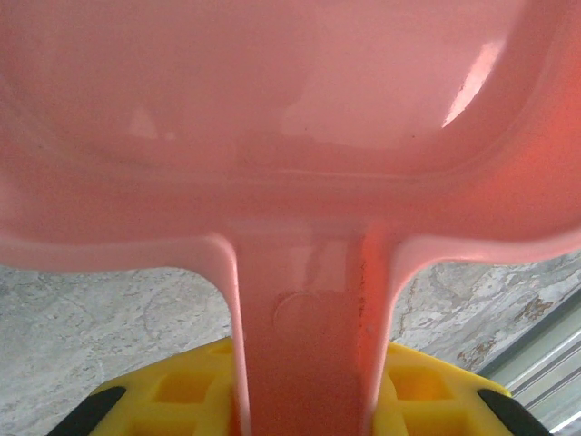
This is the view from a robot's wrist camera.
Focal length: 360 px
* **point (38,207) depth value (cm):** 6
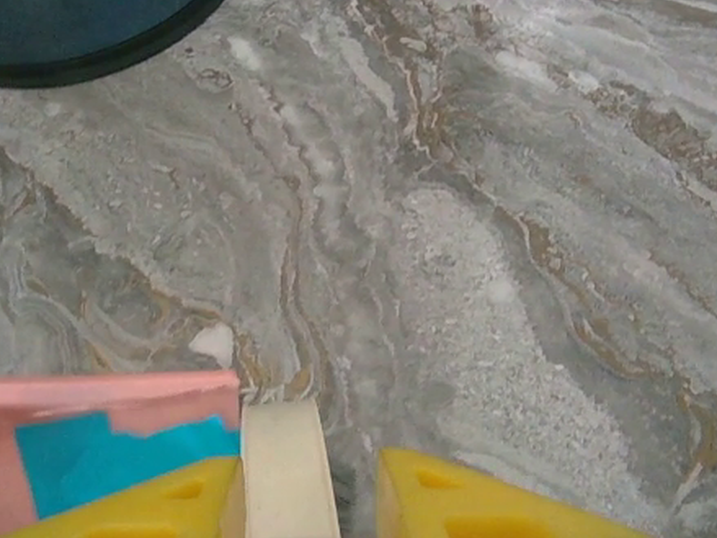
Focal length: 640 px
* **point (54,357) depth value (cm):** 28
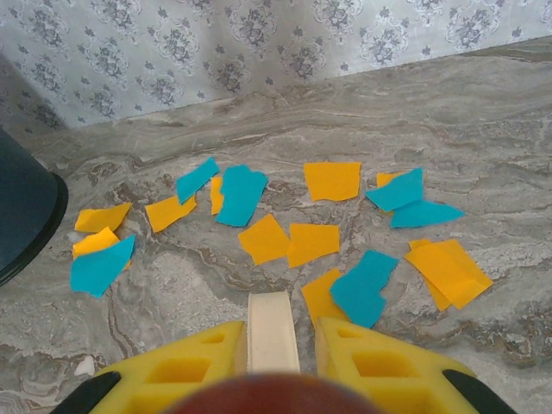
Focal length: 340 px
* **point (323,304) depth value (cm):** 30
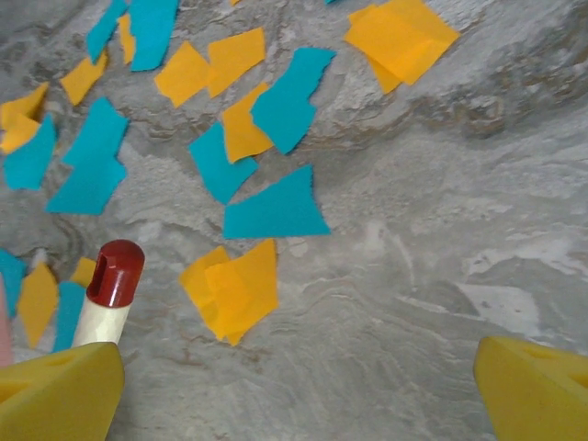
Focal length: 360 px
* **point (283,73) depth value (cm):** 25
